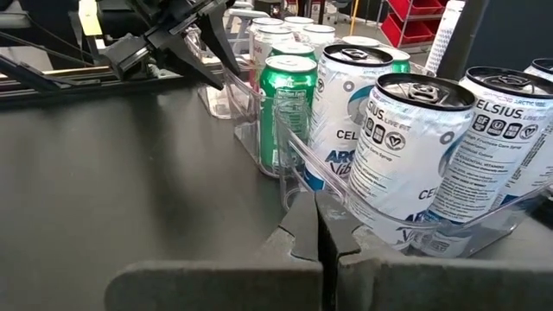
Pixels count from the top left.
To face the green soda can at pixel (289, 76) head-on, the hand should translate 0.00 m to the left and 0.03 m up.
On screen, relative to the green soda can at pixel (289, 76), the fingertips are lower.
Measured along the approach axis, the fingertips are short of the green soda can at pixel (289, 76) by 0.18 m.
